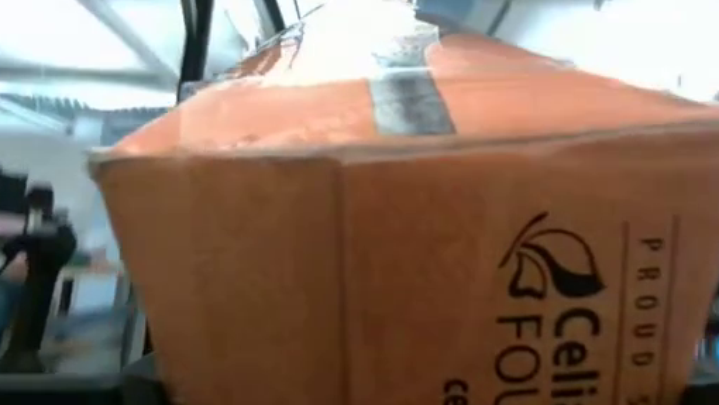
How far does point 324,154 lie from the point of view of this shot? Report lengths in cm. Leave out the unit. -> 5
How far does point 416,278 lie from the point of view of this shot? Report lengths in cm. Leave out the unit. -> 5
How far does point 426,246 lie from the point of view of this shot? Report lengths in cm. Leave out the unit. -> 5
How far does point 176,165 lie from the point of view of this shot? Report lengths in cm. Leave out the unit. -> 5
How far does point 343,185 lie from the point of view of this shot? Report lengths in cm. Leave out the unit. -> 5
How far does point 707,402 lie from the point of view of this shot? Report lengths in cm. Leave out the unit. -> 5
